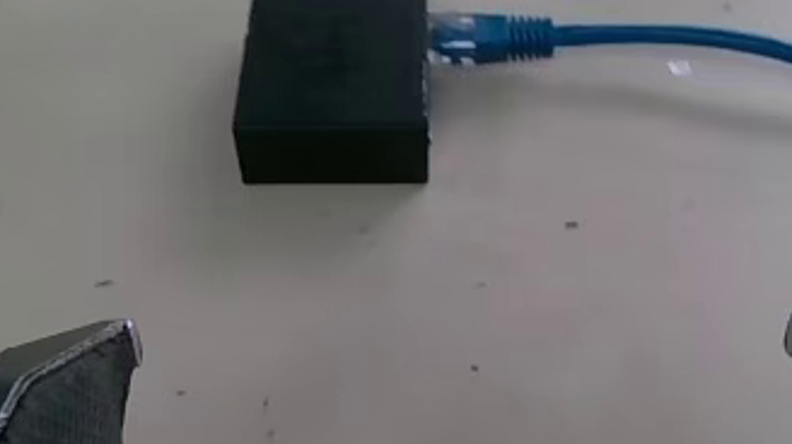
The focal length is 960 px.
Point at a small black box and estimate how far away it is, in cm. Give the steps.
Position in the image: (332, 85)
Endpoints: (242, 79), (426, 79)
Apparent span = 426 - 242 = 184 px
Actual span ≈ 4.1 cm
Depth = focal length * actual span / apparent span = 960 * 4.1 / 184 = 21.4 cm
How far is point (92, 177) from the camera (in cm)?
21.8
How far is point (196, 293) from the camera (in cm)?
19.7
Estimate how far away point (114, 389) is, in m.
0.10
